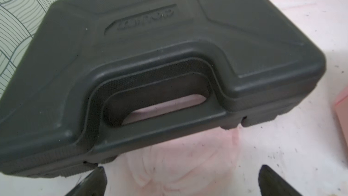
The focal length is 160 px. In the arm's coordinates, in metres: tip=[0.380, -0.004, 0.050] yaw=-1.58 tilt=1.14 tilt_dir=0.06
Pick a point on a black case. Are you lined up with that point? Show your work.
Black case: at (155, 60)
Going straight down, the gripper lands at: (189, 184)
Gap right in the picture ≈ -0.017 m
Gap up in the picture ≈ 0.066 m
Picture right, in the arm's axes = (cos(yaw), sin(yaw)) = (cos(-1.58), sin(-1.58)) = (-0.009, -1.000)
Picture up, in the arm's axes = (-sin(yaw), cos(yaw)) = (1.000, -0.009)
Move = gap right * picture right + gap up * picture up = -0.017 * (-0.009, -1.000) + 0.066 * (1.000, -0.009) = (0.066, 0.016) m
Target = tip + move = (0.380, -0.004) + (0.066, 0.016) = (0.446, 0.012) m
Distance to move = sqrt(0.066^2 + 0.016^2) = 0.068 m
Lined up (within 0.02 m)? 0.068 >= 0.02, so no
